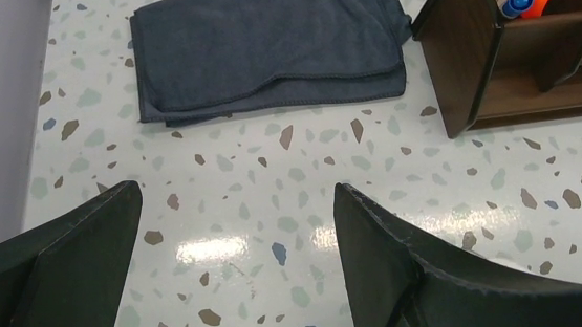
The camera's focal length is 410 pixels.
how far left or right do the fingers have to go to be in line with the organiser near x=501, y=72
Options: 244 millimetres right | 244 millimetres left
=> 244 millimetres right
Work out how far left or right the dark blue cloth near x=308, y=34 is from the claw.
Options: 67 millimetres left | 67 millimetres right
=> 67 millimetres right
